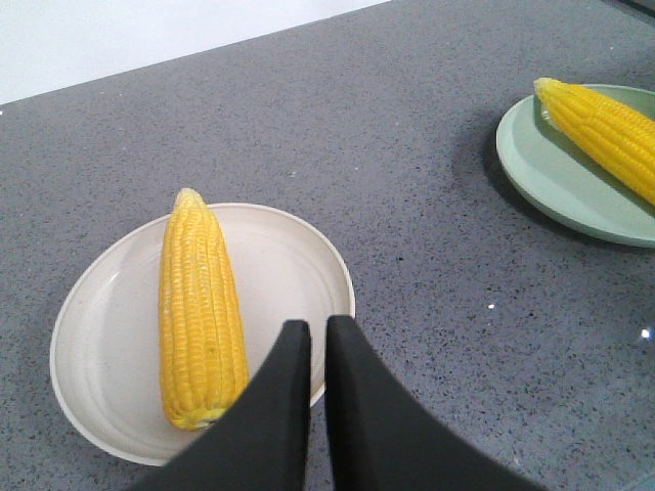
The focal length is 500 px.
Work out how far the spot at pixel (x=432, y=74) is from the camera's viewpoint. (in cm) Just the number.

55.7

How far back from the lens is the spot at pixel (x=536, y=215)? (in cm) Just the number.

40.1

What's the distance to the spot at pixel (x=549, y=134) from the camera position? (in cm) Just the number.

45.7

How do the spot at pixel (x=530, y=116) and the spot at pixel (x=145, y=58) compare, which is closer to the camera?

spot at pixel (x=530, y=116)

